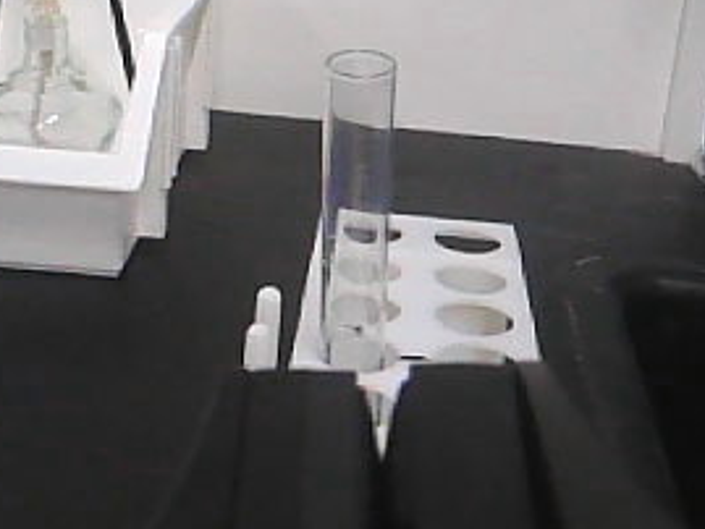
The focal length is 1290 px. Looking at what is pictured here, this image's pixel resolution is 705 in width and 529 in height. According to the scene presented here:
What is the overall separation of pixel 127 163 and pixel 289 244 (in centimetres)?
12.0

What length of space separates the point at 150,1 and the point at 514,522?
69.1 cm

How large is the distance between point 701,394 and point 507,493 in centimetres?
59.1

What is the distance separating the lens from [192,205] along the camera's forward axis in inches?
27.58

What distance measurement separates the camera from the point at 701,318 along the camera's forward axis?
2.143 ft

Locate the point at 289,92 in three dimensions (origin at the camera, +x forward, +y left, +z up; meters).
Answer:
(0.848, 0.042, 0.112)

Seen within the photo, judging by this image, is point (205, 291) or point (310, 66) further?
point (310, 66)

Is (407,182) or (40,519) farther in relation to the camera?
(407,182)

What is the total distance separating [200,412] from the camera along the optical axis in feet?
1.67

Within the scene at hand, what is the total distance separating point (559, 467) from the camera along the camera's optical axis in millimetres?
100

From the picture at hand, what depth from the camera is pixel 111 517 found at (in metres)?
0.45

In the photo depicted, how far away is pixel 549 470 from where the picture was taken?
100 millimetres

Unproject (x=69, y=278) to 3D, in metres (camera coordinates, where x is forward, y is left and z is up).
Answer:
(0.606, 0.130, -0.006)

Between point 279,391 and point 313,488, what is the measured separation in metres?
0.01

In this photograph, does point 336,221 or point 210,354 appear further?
point 210,354

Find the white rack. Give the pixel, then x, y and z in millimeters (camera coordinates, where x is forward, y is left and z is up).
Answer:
(436, 284), at (406, -26, -6)

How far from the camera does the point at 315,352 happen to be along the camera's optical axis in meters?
0.38

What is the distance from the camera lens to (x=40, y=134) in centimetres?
65.4
